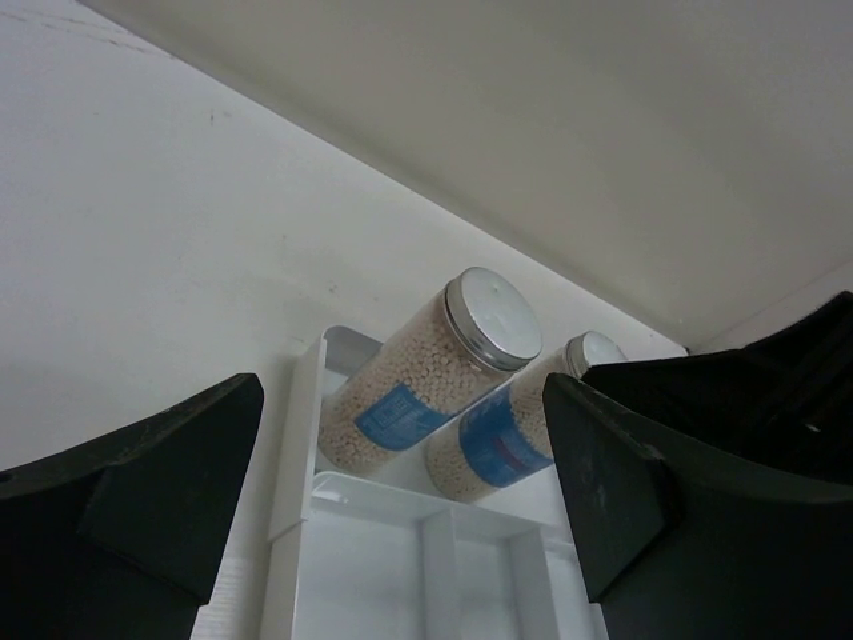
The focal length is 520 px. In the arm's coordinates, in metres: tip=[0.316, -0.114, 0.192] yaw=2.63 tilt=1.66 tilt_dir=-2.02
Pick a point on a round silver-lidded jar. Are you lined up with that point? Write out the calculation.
Round silver-lidded jar: at (475, 334)
Where the gripper would land if lowered vertically: (189, 572)
Offset right in the image ≈ 0.060 m
Offset up in the image ≈ 0.079 m
Image right, in the arm's axes = (cos(yaw), sin(yaw)) = (cos(2.63), sin(2.63)) = (-0.872, 0.490)
Image up, in the arm's axes = (-sin(yaw), cos(yaw)) = (-0.490, -0.872)
Move = offset right × image right + offset up × image up = 0.060 × (-0.872, 0.490) + 0.079 × (-0.490, -0.872) = (-0.091, -0.039) m
New position = tip + move = (0.316, -0.114) + (-0.091, -0.039) = (0.225, -0.153) m
Length of the move = √((-0.091)² + (-0.039)²) = 0.099 m
Lined up (within 0.02 m)? 0.099 ≥ 0.02, so no
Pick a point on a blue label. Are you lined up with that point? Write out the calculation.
Blue label: at (499, 452)
Where the gripper would land if lowered vertically: (189, 572)
Offset right in the image ≈ 0.149 m
Offset up in the image ≈ 0.087 m
Image right, in the arm's axes = (cos(yaw), sin(yaw)) = (cos(2.63), sin(2.63)) = (-0.872, 0.490)
Image up, in the arm's axes = (-sin(yaw), cos(yaw)) = (-0.490, -0.872)
Move = offset right × image right + offset up × image up = 0.149 × (-0.872, 0.490) + 0.087 × (-0.490, -0.872) = (-0.173, -0.003) m
New position = tip + move = (0.316, -0.114) + (-0.173, -0.003) = (0.143, -0.117) m
Length of the move = √((-0.173)² + (-0.003)²) = 0.173 m
Lined up (within 0.02 m)? 0.173 ≥ 0.02, so no
